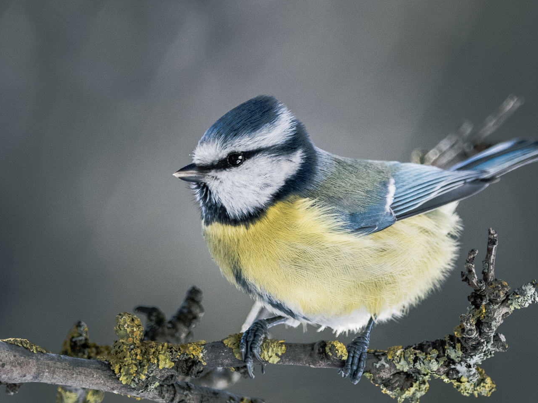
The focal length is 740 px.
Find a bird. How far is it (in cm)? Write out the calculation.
Pixel: (330, 222)
Edges: (200, 206), (456, 235)
Apparent size = √((456 − 200)² + (235 − 206)²) = 258 px
Real size ≈ 6.8 cm
Depth = focal length × real size ÷ apparent size = 740 × 6.8 ÷ 258 = 19.5 cm
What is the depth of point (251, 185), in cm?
19.4
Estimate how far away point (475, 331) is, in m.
0.153
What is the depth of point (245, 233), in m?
0.191
